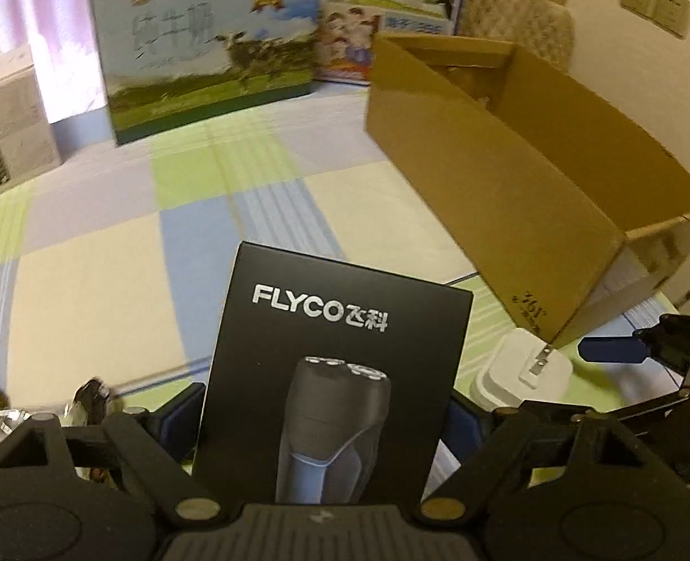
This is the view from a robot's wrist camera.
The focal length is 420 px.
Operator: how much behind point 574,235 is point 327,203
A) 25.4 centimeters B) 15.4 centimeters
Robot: B
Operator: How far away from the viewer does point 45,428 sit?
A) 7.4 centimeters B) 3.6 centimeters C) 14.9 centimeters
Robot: A
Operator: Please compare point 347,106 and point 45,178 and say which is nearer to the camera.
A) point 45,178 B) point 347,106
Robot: A
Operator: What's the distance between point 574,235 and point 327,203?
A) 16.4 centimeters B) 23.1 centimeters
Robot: B
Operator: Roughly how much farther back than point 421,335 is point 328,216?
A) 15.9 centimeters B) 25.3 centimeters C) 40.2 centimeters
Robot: B
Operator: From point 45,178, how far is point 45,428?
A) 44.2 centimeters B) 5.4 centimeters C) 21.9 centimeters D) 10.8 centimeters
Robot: A
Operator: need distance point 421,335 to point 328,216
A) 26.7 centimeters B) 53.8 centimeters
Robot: A
